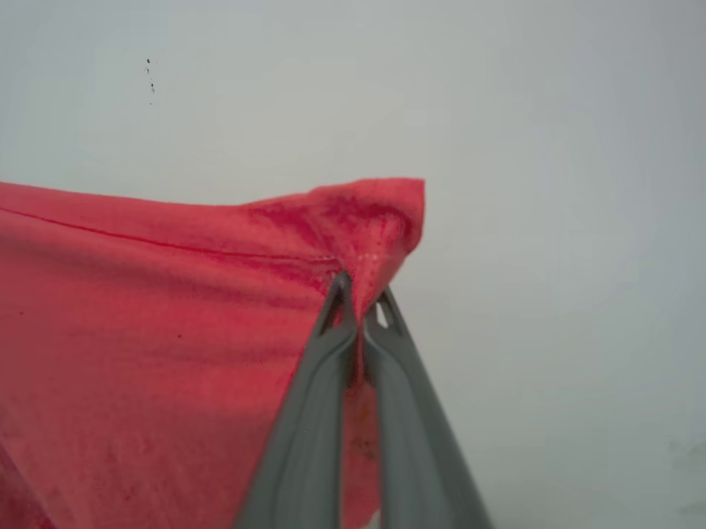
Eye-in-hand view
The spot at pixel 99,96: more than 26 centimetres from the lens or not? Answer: Yes
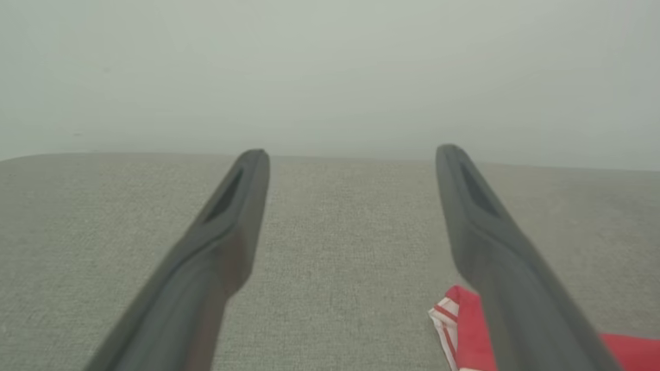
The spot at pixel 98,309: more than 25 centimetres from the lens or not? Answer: Yes
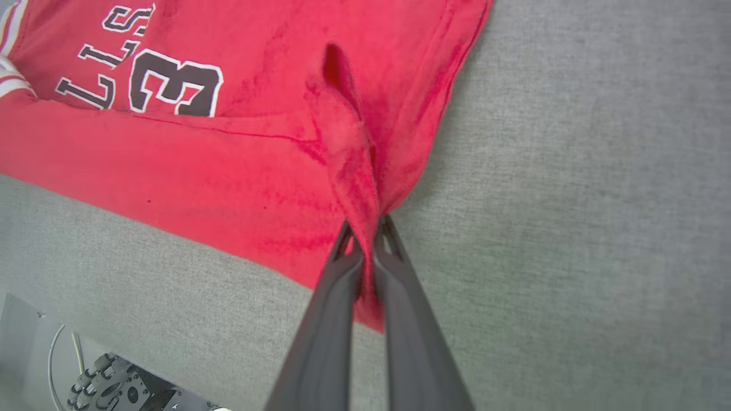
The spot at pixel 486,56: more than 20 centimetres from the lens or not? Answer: No
